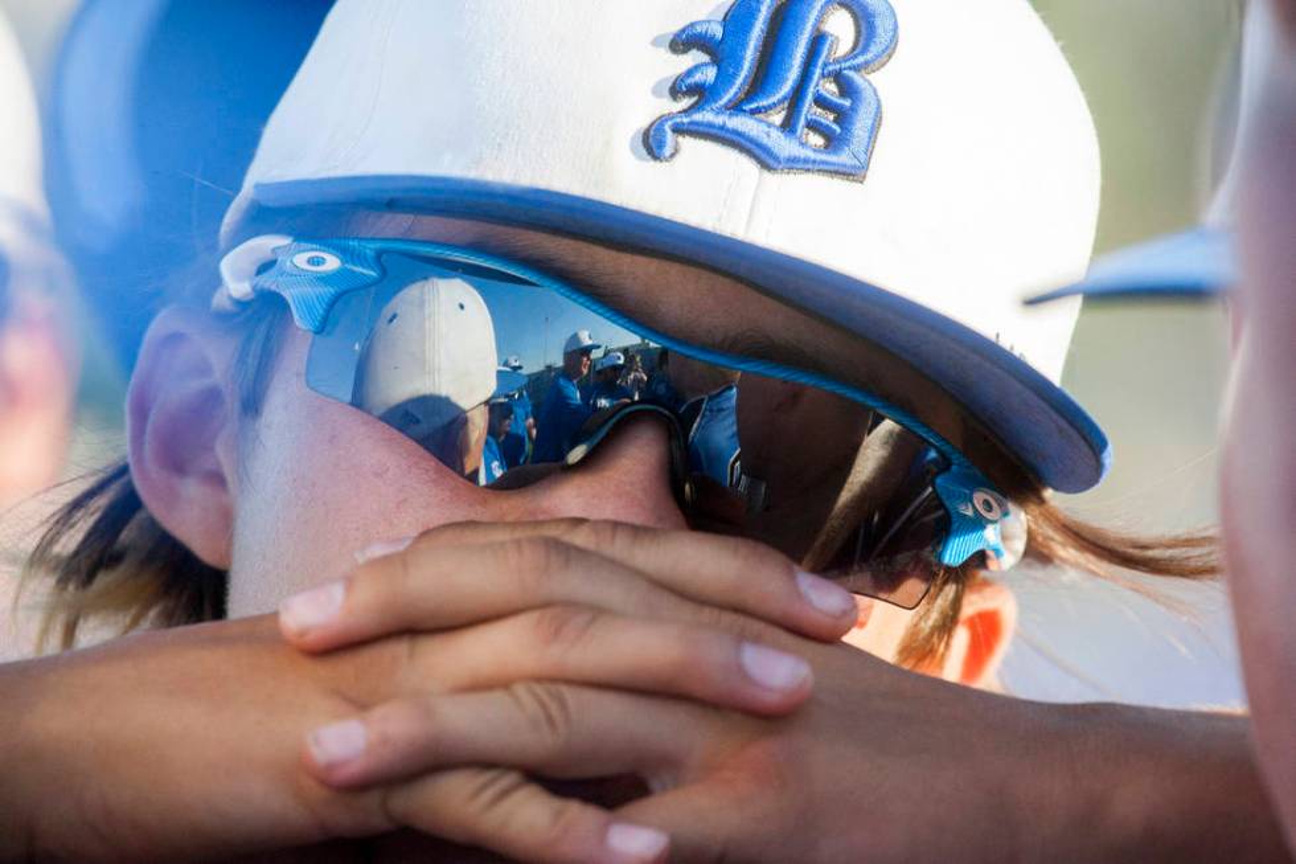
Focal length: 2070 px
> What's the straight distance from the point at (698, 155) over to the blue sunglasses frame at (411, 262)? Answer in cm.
5.0
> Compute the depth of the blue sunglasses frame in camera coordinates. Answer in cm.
32.9
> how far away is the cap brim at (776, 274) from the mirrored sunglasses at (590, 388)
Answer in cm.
3.7
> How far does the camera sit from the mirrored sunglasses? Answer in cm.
32.7
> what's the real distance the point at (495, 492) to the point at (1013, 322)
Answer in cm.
9.6
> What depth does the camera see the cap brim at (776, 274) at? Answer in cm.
33.8
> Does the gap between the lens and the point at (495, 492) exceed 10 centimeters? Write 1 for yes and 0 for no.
1
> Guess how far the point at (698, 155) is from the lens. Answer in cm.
33.5
